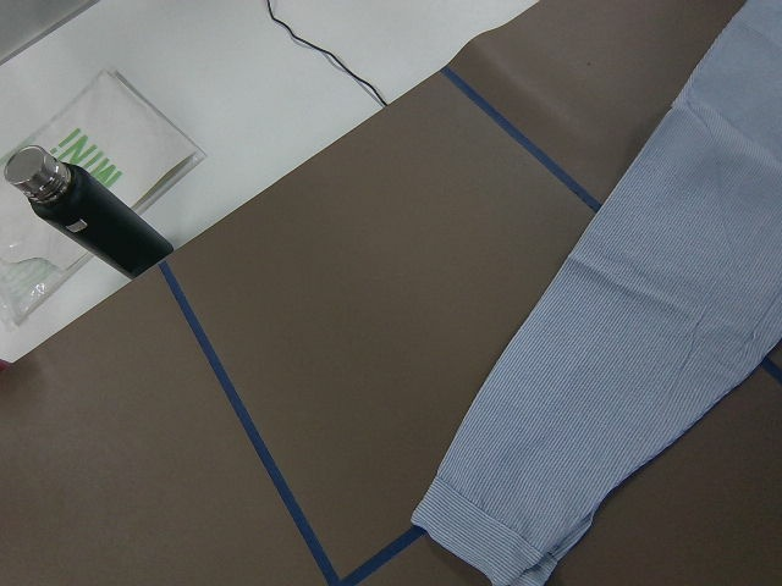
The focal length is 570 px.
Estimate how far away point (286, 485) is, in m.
0.52
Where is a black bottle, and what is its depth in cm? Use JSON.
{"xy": [66, 195], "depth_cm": 58.8}
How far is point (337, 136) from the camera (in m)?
0.80
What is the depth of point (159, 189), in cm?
82.2
